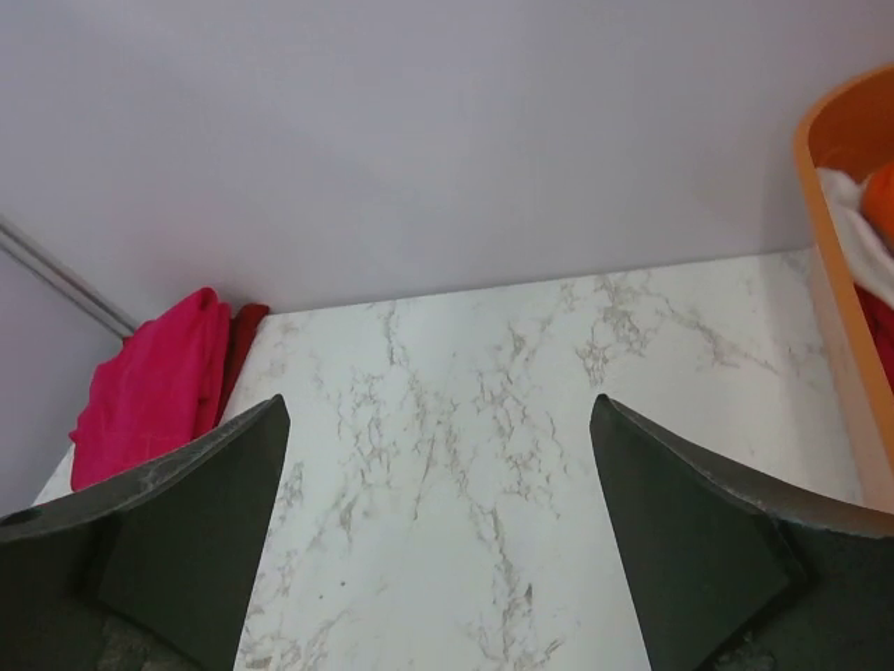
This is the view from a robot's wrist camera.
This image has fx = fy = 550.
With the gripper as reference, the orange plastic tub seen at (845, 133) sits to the right.
